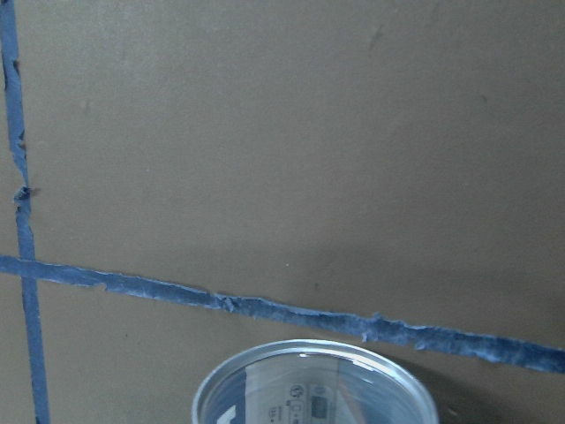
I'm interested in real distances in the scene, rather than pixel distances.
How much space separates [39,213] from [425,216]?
175mm

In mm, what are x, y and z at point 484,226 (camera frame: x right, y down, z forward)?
(69, 4, 141)

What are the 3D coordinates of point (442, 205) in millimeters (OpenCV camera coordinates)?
(56, -3, 144)

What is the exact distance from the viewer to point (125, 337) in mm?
195

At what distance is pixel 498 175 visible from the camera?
0.14m

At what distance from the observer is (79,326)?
20.2 centimetres

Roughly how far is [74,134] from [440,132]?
0.15m

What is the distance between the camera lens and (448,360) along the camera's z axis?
6.02 inches

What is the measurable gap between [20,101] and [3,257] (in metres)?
0.08

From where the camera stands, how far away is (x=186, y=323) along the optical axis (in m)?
0.18

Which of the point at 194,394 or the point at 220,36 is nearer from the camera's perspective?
the point at 220,36

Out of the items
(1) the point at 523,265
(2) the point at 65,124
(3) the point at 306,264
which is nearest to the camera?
(1) the point at 523,265

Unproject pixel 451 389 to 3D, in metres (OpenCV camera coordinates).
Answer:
(0.064, 0.066, 0.155)

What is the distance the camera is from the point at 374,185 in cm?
15.0

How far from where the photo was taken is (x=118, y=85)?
17.3 centimetres

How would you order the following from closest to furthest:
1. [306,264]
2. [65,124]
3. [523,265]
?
[523,265] → [306,264] → [65,124]

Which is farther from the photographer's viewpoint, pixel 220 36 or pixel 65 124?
pixel 65 124

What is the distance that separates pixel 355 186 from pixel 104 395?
0.16 m

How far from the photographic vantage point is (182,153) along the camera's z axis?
17.0 centimetres

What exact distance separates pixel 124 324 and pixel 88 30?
0.13 m

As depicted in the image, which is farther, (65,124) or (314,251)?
(65,124)

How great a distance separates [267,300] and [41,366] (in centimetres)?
13.6

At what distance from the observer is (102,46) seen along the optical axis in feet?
0.56
